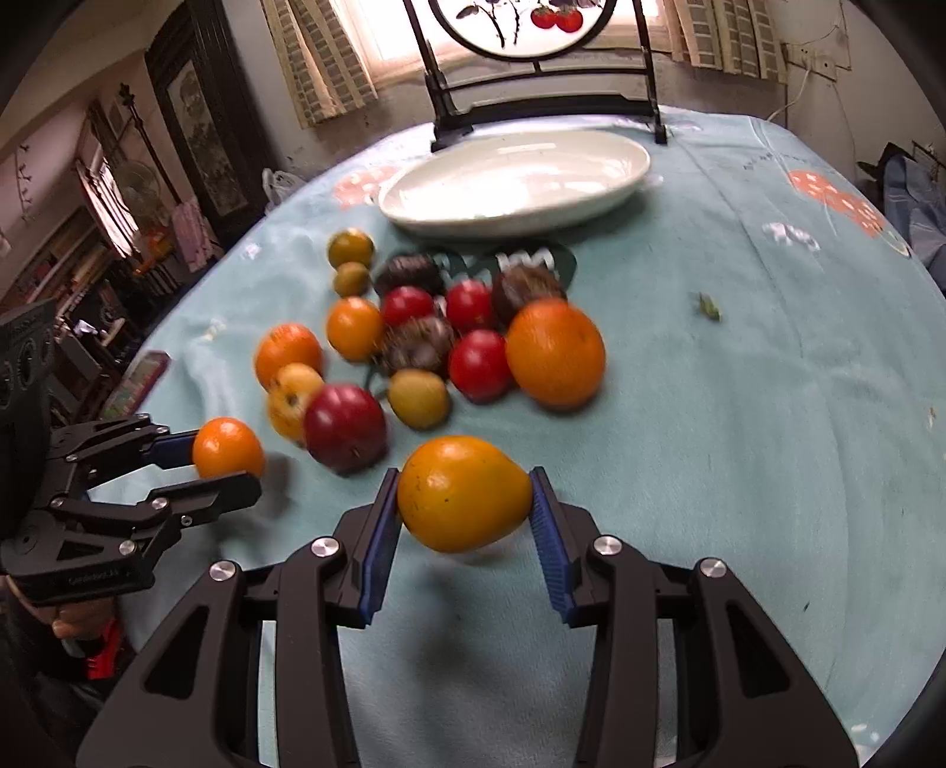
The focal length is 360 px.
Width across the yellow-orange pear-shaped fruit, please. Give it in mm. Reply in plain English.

roughly 41 mm

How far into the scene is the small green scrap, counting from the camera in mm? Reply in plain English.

Depth: 164 mm.

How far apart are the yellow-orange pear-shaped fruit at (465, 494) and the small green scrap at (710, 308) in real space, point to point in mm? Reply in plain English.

Looks like 165 mm.

